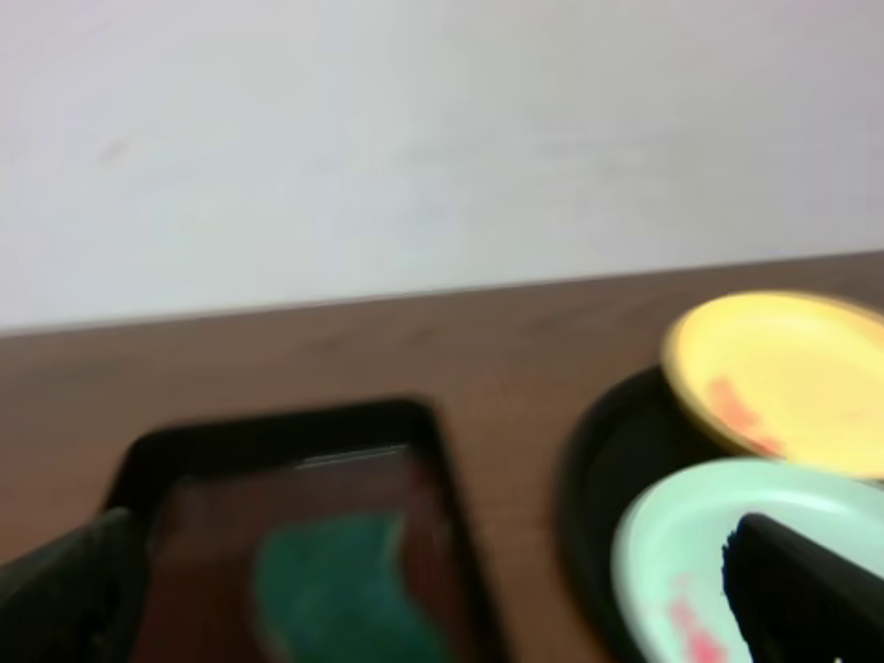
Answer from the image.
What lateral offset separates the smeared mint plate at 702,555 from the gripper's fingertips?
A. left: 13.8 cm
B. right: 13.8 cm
B
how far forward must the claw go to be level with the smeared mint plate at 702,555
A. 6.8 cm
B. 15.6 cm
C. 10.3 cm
B
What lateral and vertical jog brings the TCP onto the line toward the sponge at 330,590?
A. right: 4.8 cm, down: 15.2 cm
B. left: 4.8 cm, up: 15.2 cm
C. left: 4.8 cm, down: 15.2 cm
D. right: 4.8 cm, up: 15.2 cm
C
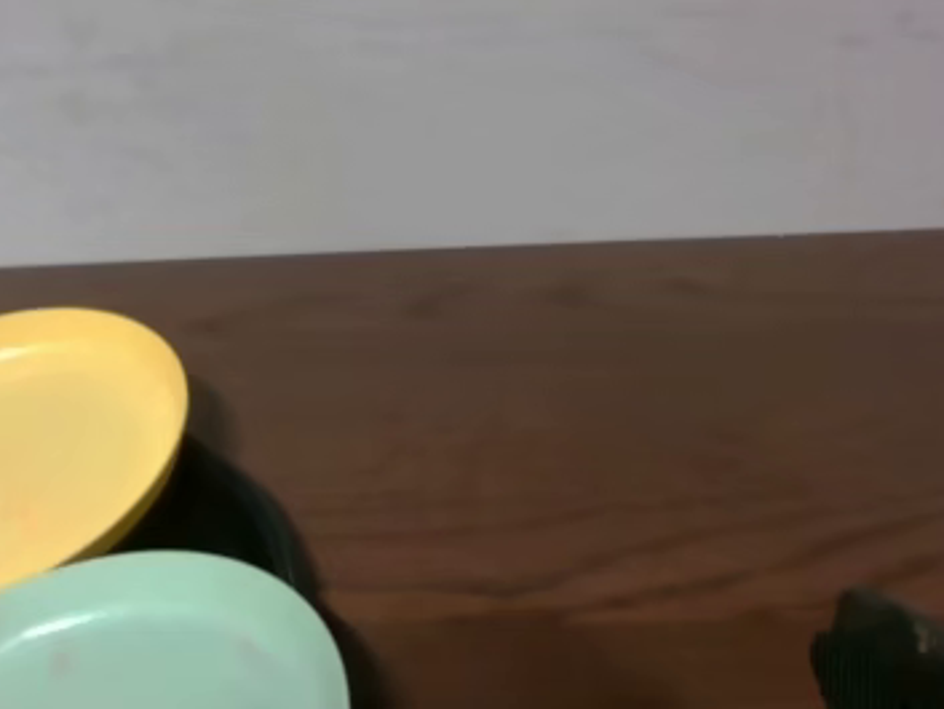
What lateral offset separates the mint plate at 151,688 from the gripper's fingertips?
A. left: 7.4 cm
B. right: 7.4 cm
A
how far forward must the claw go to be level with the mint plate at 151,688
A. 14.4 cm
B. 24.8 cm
A
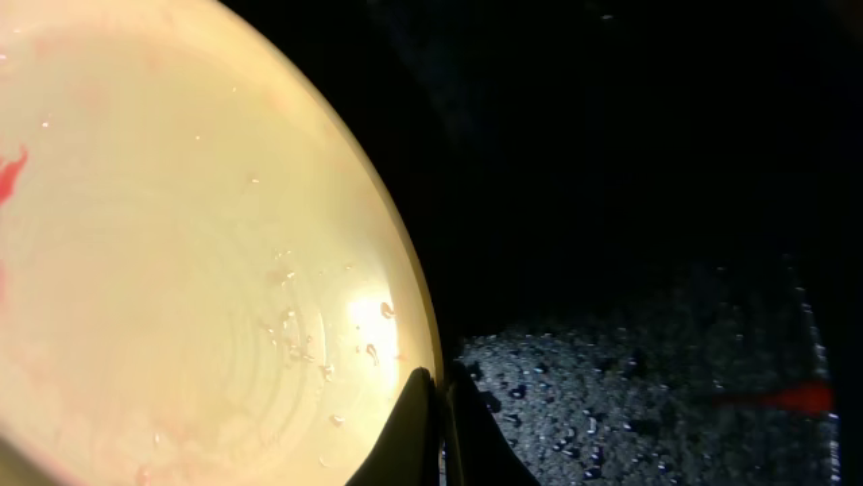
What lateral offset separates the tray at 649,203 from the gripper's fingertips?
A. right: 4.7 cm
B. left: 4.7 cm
A
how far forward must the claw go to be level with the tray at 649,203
1.6 cm.
